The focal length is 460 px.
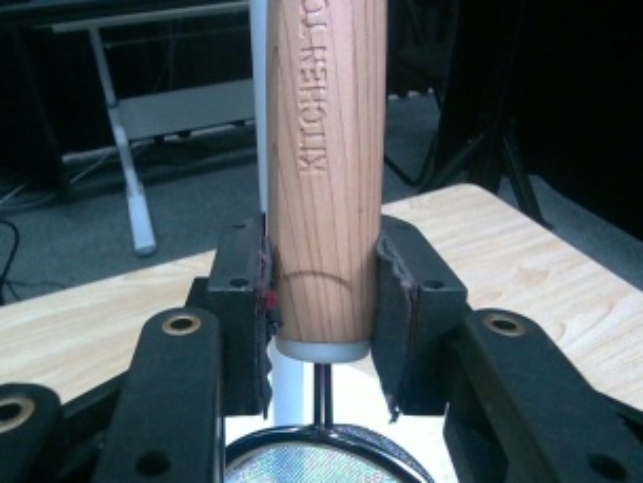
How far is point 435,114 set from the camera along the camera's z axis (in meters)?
2.357

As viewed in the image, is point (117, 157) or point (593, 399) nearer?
point (593, 399)

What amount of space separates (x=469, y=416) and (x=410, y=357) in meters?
0.013

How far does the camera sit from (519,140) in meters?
1.549

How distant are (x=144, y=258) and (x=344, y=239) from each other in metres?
1.442

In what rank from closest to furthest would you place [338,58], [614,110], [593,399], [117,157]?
1. [593,399]
2. [338,58]
3. [614,110]
4. [117,157]

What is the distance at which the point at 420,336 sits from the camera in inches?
3.12

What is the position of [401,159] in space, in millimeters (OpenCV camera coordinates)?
(332, -349, 1985)

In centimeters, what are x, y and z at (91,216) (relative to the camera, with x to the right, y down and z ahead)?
(-84.4, -9.3, 160.0)

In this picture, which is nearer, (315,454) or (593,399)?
(593,399)

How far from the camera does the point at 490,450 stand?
2.88 inches

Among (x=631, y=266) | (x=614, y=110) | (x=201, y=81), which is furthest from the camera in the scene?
(x=201, y=81)

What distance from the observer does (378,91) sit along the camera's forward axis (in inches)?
3.75

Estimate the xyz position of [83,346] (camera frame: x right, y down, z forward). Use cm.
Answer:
(-22.4, 9.9, 40.8)

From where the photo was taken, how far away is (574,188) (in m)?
1.476

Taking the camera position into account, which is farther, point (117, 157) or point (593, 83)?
point (117, 157)

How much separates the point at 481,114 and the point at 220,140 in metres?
1.156

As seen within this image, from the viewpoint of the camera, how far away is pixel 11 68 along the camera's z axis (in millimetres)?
1389

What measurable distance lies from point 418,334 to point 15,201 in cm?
200.0

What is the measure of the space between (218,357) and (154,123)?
5.401 ft

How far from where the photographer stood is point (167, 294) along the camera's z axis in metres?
0.466

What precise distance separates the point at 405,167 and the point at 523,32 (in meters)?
0.728

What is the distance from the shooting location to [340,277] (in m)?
0.095
